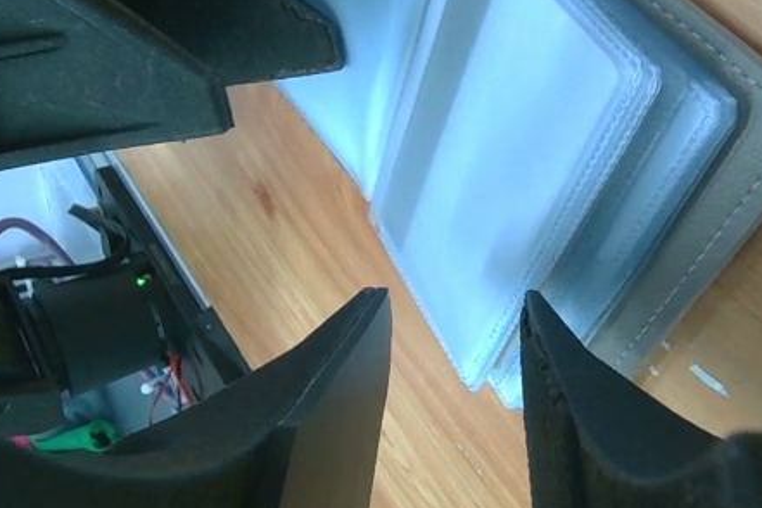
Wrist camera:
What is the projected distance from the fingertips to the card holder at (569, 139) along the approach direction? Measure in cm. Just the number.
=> 1.3
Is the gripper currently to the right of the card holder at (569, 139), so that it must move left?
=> no
